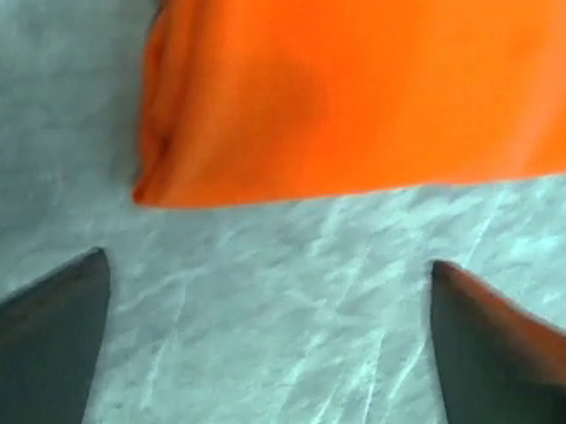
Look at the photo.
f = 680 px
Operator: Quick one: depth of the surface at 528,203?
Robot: 0.347 m
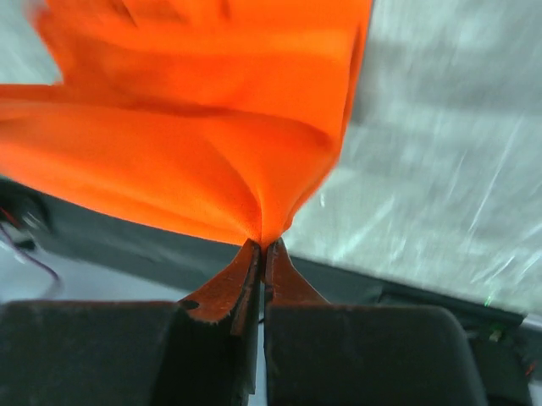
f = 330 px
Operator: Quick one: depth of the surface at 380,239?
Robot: 0.284 m
